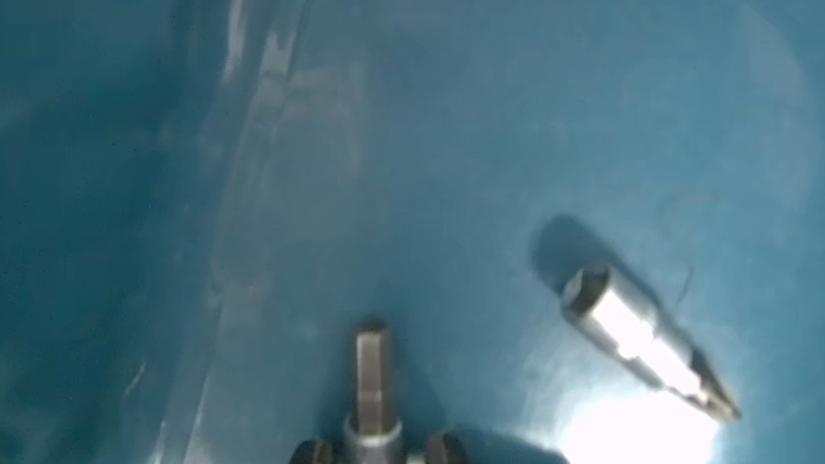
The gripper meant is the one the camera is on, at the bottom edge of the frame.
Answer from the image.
> Sideways distance, fingertips to the storage box at column 649, row 47?
A: 0.044 m to the left
B: 0.044 m to the right
B
> in my own camera frame should I move up or down so I'm pointing straight at the storage box at column 649, row 47
A: down
B: up
B
> How far does the arm still need to advance before the fingertips are even with the storage box at column 649, row 47 (meters)?
0.016 m
